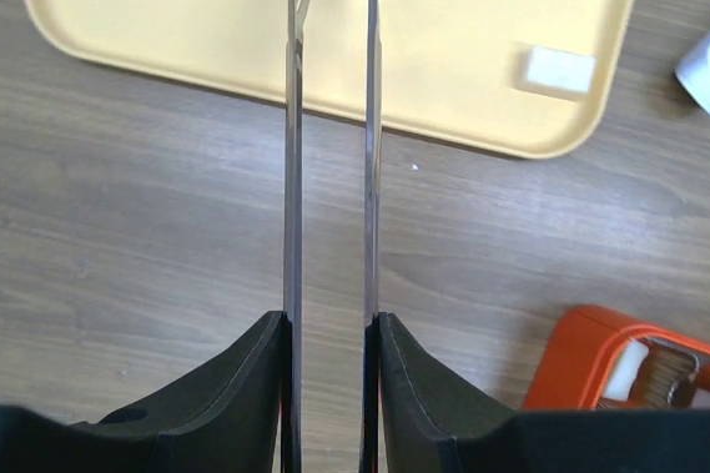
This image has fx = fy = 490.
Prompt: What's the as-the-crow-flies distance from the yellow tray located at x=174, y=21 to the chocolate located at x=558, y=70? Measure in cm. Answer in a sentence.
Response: distance from the yellow tray located at x=174, y=21 to the chocolate located at x=558, y=70 is roughly 20.4 cm

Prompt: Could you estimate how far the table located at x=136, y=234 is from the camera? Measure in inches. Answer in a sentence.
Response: From the viewpoint of this photo, the table located at x=136, y=234 is 10.9 in away.

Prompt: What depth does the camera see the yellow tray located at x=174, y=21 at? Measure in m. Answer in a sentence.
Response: The yellow tray located at x=174, y=21 is at a depth of 0.260 m.

